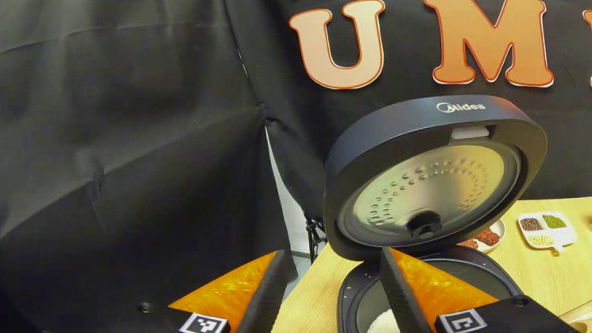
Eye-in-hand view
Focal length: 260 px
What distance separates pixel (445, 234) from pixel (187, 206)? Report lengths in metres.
~0.647 metres
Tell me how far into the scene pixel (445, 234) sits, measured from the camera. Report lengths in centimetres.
~27.1 centimetres
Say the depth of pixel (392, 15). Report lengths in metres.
~0.538 metres
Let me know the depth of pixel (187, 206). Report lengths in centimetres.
~68.1 centimetres
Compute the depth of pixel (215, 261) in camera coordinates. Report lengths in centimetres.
~78.3 centimetres
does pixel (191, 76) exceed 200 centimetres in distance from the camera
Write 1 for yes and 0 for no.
0
